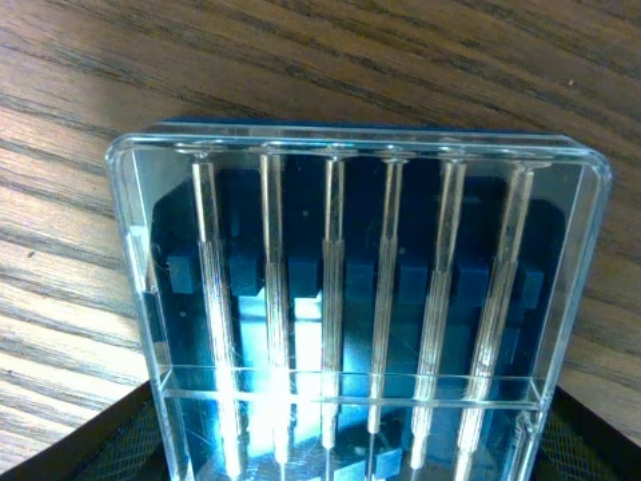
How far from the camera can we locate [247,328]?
2.70 inches

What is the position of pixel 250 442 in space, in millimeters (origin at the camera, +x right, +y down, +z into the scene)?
(-12, 35, 76)

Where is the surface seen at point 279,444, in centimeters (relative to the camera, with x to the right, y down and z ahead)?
(-0.7, 3.5, 7.6)

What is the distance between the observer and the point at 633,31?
0.207 feet

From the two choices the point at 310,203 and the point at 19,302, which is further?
the point at 19,302

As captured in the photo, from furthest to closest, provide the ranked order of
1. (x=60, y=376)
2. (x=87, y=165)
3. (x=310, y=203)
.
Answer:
1. (x=60, y=376)
2. (x=87, y=165)
3. (x=310, y=203)

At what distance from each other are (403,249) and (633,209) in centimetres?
4.7

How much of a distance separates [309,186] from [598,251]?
5.8cm

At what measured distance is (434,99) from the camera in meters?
0.070

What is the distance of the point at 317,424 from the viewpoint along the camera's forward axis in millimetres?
74

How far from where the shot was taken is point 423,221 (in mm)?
60

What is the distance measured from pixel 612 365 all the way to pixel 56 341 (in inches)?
4.76

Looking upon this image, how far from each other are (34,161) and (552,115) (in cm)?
9.1

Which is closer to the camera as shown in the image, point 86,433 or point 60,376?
point 86,433

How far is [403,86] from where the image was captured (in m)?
0.070

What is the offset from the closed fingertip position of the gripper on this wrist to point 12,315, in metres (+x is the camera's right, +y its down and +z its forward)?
(-0.072, -0.018, 0.002)

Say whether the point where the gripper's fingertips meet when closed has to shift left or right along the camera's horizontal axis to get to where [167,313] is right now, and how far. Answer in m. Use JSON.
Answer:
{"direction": "left", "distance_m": 0.030}

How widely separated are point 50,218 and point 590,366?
0.114m

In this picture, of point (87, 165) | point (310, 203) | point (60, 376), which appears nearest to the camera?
point (310, 203)

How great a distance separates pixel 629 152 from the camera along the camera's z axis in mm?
70

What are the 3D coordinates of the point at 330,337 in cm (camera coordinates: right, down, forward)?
(0.2, 1.5, 6.8)

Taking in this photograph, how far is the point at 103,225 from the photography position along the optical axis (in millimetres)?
86

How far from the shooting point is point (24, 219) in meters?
0.087

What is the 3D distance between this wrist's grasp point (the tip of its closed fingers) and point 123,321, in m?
0.051
